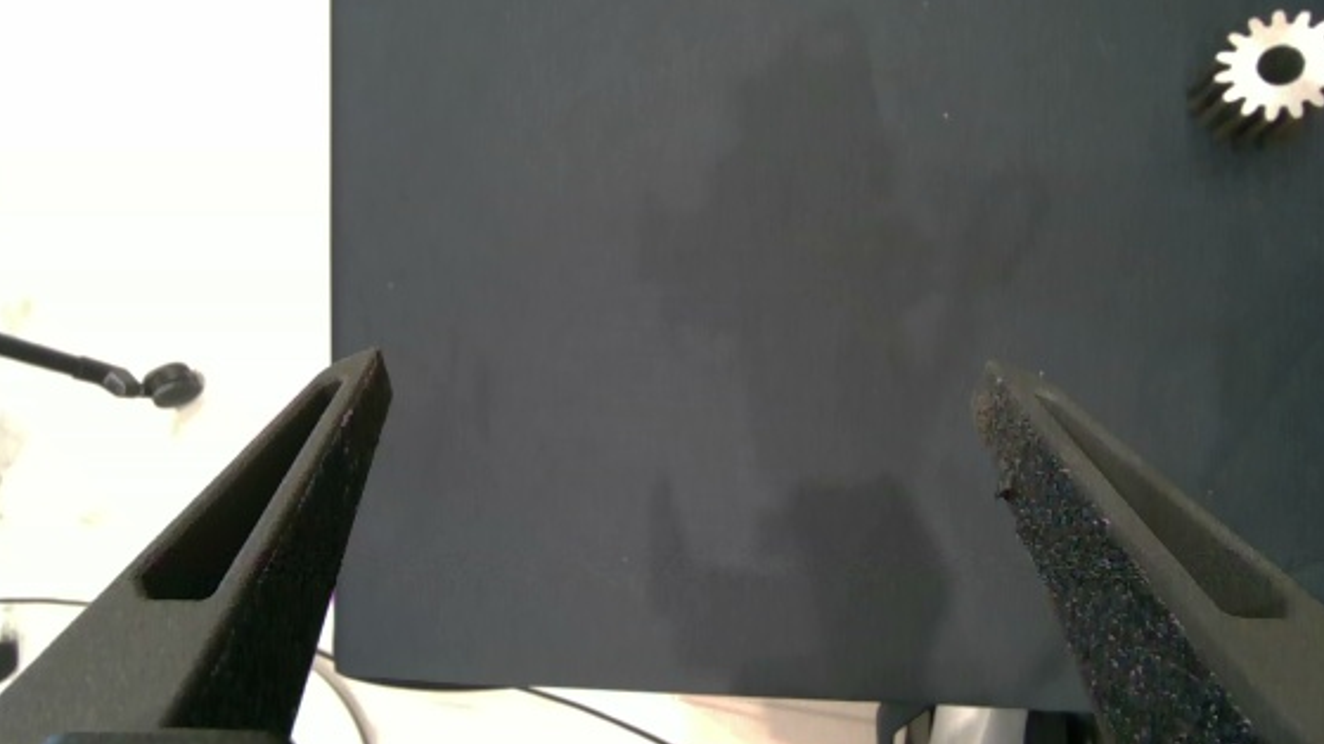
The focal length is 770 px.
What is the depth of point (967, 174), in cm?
33.4
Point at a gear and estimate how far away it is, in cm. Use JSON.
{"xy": [1284, 62], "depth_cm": 28.8}
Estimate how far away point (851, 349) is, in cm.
34.3
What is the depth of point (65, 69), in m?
1.475
